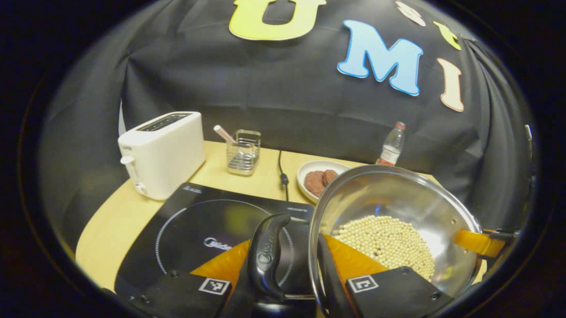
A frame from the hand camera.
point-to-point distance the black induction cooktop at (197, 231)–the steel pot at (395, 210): 12.9 inches
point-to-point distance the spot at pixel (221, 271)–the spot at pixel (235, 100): 22.2 inches
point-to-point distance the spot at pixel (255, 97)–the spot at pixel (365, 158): 19.8 inches
